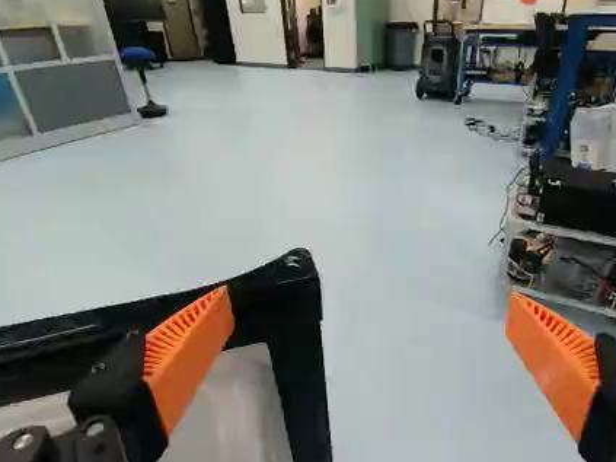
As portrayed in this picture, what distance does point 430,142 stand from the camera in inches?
110.83

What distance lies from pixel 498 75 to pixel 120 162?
4238mm

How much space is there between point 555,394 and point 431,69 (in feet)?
15.762

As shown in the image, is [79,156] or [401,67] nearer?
[79,156]

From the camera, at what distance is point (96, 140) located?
345.2 cm

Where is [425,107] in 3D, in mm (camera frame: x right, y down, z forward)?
(1410, -1480, 3942)

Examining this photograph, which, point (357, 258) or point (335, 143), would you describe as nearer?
point (357, 258)

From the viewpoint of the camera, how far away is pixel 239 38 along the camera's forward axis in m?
7.325

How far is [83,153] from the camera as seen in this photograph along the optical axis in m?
3.143

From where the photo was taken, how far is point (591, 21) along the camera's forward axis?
4.687 ft

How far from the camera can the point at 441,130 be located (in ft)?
10.140

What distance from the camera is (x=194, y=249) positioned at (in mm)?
1730

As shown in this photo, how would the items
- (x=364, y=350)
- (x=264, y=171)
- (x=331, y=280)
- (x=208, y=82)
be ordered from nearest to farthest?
(x=364, y=350) → (x=331, y=280) → (x=264, y=171) → (x=208, y=82)

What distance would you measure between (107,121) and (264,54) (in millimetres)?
4440

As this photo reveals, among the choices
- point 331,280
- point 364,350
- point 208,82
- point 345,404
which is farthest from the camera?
point 208,82

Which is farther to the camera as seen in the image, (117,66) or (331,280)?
(117,66)

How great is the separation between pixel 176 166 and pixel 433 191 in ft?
6.058

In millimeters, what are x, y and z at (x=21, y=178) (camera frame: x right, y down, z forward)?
(-1952, -366, 2776)

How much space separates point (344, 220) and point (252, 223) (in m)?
0.476

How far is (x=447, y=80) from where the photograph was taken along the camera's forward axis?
4138 millimetres

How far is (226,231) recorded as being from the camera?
1852mm

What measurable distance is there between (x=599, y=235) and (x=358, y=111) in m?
3.275

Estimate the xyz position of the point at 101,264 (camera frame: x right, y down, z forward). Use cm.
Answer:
(-88.2, 14.6, 171.1)
